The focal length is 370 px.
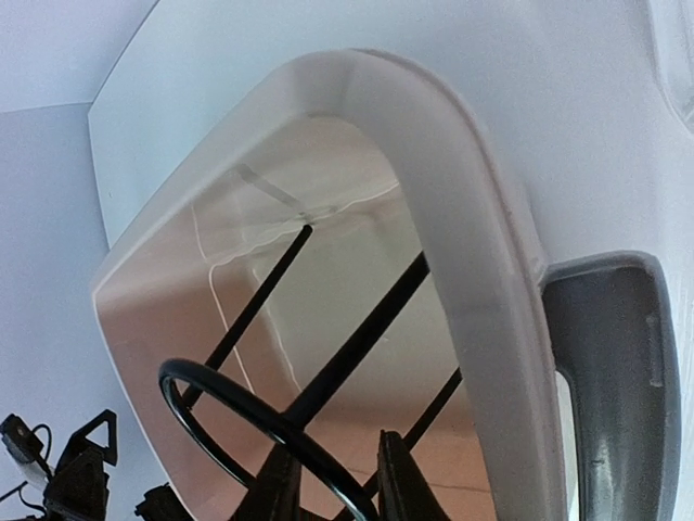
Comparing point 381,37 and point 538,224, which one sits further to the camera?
point 381,37

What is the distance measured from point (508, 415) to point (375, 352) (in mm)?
215

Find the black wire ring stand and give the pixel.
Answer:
(233,407)

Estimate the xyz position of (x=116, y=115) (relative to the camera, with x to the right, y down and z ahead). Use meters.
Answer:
(-0.359, -0.235, 0.497)

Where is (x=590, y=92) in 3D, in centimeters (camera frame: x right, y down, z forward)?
(11.8, -7.9, 13.6)

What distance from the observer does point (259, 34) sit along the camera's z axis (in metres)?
0.259

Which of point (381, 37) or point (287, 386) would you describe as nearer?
point (381, 37)

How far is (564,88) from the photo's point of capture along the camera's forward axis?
0.469 ft

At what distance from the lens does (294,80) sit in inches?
2.61

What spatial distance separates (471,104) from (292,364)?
262 millimetres

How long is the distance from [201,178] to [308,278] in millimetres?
197

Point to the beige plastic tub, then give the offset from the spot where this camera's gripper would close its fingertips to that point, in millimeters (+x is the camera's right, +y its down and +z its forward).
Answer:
(477, 326), offset (21, -42, -41)

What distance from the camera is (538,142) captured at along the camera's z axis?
0.524 feet

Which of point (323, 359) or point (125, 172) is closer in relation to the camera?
point (323, 359)

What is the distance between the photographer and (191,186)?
0.330 feet

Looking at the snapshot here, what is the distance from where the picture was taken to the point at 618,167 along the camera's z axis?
137 mm

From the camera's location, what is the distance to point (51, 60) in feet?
1.345

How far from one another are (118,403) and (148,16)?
0.714 m

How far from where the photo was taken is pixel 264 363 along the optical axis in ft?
1.061
